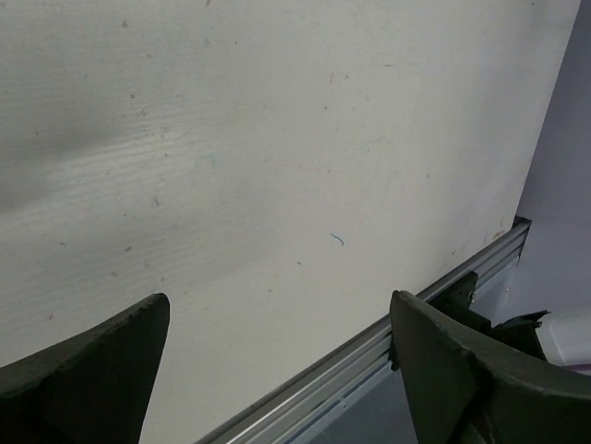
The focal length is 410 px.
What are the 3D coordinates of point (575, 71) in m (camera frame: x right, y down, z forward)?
(0.417, -0.224, 0.593)

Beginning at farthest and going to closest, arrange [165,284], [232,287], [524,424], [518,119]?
[518,119], [232,287], [165,284], [524,424]

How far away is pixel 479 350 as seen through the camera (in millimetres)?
88

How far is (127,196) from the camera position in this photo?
0.211 m

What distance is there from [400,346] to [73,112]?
168mm

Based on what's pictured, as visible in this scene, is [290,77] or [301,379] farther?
[301,379]

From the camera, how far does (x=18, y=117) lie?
168 mm

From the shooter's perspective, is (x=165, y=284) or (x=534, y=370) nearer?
(x=534, y=370)

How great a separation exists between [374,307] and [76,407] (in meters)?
0.384

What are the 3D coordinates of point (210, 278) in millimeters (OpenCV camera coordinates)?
(-56, 37, 268)

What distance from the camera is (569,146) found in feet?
2.061

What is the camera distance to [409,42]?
1.044ft

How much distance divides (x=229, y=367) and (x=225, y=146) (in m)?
0.174

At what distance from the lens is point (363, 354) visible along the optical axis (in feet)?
1.508

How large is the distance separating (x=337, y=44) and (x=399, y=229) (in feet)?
0.683

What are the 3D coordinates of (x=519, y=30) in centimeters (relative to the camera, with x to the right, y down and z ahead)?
(24.4, -20.8, 43.6)

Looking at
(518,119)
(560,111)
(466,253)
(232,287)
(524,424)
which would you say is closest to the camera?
(524,424)

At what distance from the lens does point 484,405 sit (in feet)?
0.248

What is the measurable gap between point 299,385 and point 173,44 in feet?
1.045

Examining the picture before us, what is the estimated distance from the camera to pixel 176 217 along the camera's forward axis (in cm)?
23.5

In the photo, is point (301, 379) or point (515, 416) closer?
point (515, 416)

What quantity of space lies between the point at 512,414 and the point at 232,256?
224 millimetres

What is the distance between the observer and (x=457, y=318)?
0.521 metres
